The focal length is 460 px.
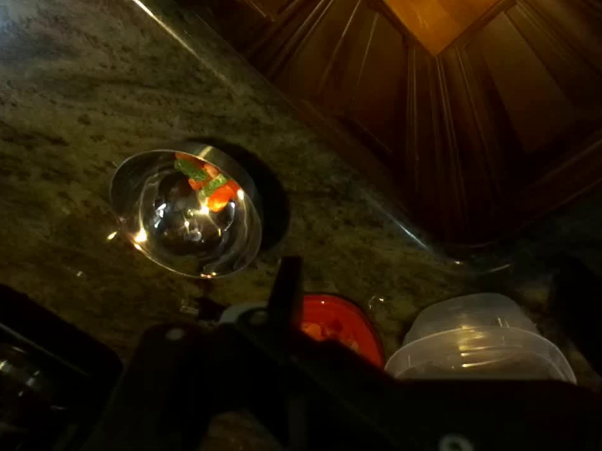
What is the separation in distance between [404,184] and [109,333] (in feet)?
1.319

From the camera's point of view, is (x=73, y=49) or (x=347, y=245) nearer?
(x=73, y=49)

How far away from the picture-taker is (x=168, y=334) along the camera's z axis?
4.27 inches

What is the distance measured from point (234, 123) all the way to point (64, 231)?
0.237m

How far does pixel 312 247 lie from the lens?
0.443m

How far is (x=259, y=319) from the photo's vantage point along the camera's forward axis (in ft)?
0.378

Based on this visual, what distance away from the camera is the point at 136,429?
82 millimetres

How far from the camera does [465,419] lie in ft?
0.242

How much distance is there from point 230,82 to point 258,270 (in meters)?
0.193

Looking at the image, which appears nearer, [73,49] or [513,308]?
[73,49]

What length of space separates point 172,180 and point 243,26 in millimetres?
152

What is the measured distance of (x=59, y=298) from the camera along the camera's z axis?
0.564 m

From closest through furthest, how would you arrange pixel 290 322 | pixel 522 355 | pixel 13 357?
pixel 290 322 → pixel 522 355 → pixel 13 357

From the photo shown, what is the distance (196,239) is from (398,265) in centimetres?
18.7

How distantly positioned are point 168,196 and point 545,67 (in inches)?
20.94

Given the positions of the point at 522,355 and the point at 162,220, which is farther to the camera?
the point at 162,220

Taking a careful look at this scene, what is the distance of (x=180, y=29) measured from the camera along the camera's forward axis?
34.8cm

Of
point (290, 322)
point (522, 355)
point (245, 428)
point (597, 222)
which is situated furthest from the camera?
point (245, 428)

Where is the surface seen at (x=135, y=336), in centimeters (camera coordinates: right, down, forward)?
(-20.2, 13.7, 58.3)

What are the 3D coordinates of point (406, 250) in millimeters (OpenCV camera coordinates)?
(98, 23, 423)

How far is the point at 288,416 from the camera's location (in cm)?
9.8

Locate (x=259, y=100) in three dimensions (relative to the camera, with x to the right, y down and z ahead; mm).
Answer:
(-32, -99, 367)

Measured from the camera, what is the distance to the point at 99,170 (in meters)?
0.438
